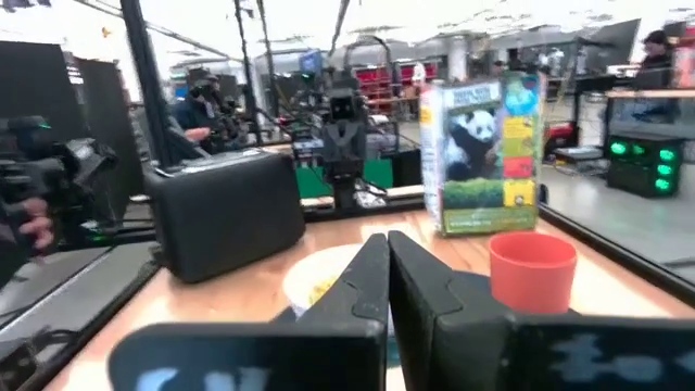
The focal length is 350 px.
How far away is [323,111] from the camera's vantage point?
633 millimetres

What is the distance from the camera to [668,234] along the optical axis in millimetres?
2420

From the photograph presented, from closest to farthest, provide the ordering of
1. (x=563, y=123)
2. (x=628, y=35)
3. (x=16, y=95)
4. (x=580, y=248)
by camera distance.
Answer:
(x=580, y=248) < (x=16, y=95) < (x=628, y=35) < (x=563, y=123)

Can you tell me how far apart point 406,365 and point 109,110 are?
4126 mm

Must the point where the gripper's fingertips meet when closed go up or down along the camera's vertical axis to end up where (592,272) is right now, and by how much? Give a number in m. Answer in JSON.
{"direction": "down", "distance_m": 0.085}

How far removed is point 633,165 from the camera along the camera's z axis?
3.279m

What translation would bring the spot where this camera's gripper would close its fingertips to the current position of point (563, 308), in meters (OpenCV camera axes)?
(0.193, 0.088, 0.215)

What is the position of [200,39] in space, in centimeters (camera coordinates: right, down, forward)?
(-183.3, -197.6, 444.8)

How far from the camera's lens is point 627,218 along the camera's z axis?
272.8cm

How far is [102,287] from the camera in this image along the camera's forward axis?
0.591 metres

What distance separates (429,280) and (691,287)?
1.644 feet

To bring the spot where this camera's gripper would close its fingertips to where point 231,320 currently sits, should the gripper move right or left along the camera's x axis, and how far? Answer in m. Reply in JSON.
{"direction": "left", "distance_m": 0.157}

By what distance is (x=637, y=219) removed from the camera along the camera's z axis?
8.805 feet

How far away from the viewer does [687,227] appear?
247.4 centimetres

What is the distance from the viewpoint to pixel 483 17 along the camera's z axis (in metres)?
4.890

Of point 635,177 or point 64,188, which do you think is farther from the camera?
point 635,177

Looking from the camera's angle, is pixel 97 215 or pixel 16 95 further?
pixel 16 95

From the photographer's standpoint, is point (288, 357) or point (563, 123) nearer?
point (288, 357)

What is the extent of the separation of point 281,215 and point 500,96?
41.8 centimetres

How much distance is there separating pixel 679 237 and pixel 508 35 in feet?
11.801

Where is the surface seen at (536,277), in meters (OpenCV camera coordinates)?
(0.170, 0.073, 0.308)

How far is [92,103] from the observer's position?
3209mm

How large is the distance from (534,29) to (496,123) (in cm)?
535.2

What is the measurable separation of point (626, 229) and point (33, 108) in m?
4.561

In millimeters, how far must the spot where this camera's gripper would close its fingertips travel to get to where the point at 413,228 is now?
600

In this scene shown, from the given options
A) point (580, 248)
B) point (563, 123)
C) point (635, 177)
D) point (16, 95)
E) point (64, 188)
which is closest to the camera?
point (580, 248)

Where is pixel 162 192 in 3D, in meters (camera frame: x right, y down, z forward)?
(-0.263, -0.003, 0.506)
